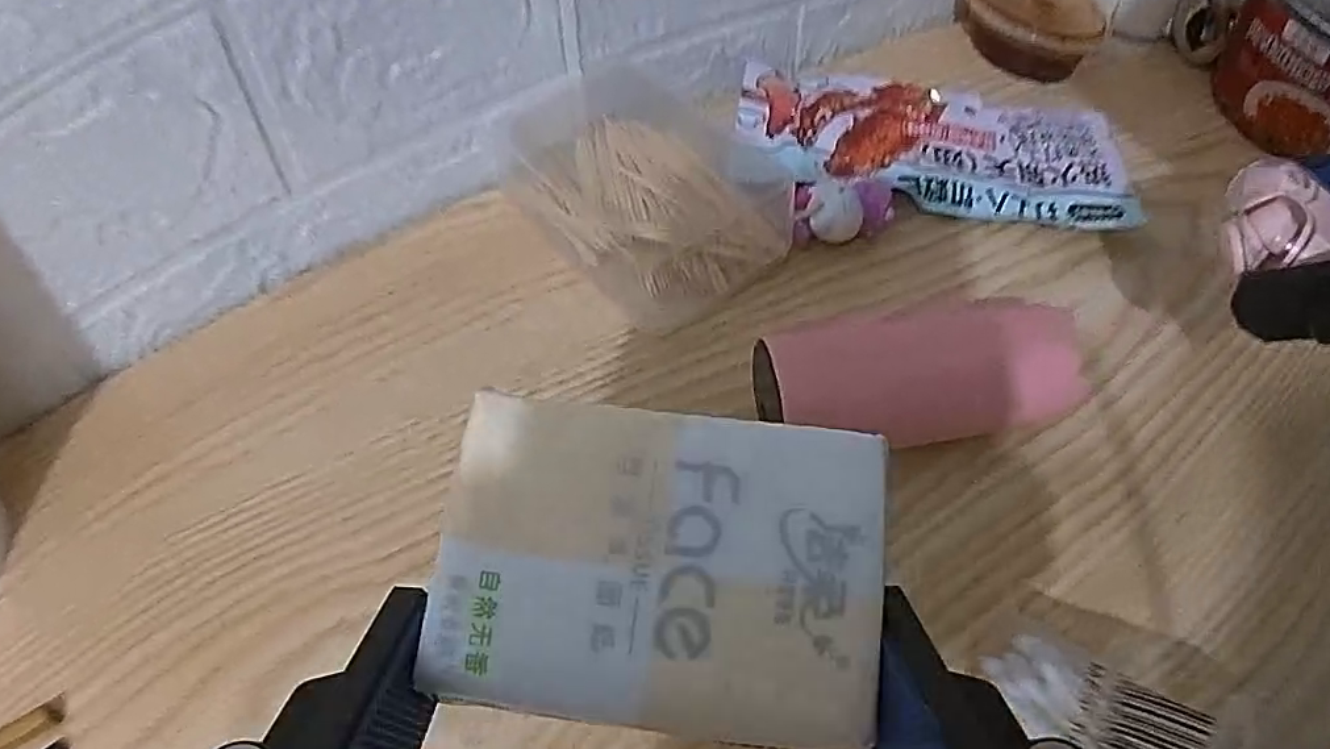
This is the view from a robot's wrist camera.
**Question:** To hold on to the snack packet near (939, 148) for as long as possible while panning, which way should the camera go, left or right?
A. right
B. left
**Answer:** A

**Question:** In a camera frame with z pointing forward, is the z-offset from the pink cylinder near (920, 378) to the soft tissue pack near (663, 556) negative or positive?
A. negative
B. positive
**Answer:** A

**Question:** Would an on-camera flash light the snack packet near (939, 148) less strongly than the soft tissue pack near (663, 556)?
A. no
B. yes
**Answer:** B

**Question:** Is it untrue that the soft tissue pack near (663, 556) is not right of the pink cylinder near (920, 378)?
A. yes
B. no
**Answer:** B

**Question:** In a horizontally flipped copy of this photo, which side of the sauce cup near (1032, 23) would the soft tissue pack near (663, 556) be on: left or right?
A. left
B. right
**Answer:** B

